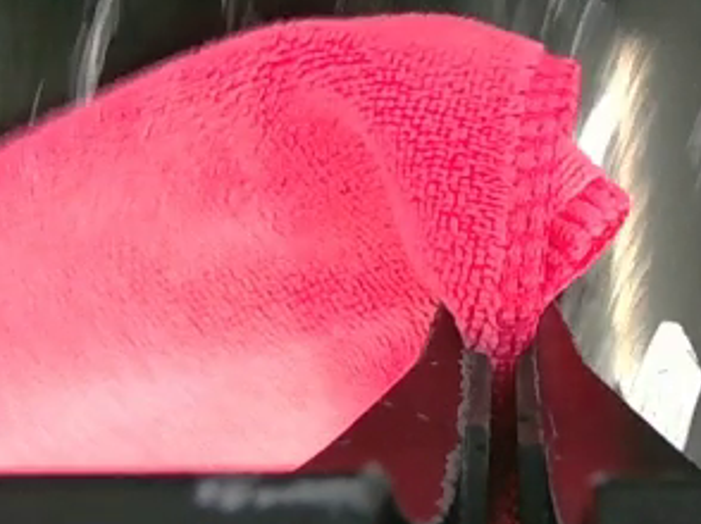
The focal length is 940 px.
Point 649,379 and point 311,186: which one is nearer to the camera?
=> point 311,186
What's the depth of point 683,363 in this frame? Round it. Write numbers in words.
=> twenty-two centimetres
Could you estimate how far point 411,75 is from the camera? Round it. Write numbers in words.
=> fourteen centimetres
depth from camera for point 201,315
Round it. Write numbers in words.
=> seventeen centimetres
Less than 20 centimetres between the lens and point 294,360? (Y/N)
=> Y
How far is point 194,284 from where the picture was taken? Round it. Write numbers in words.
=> seventeen centimetres
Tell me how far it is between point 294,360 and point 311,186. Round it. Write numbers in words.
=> three centimetres
